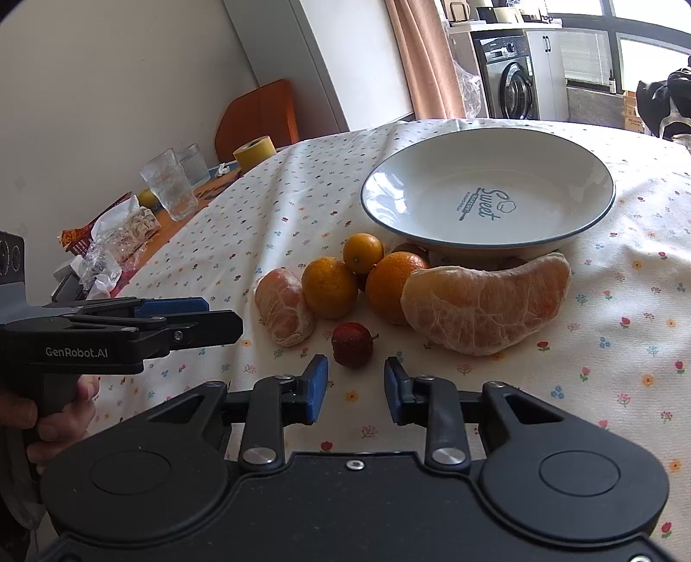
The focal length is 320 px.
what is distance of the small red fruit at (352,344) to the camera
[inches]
6.7

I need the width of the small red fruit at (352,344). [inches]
0.9

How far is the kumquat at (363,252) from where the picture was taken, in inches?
7.6

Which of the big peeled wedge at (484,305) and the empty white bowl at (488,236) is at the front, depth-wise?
big peeled wedge

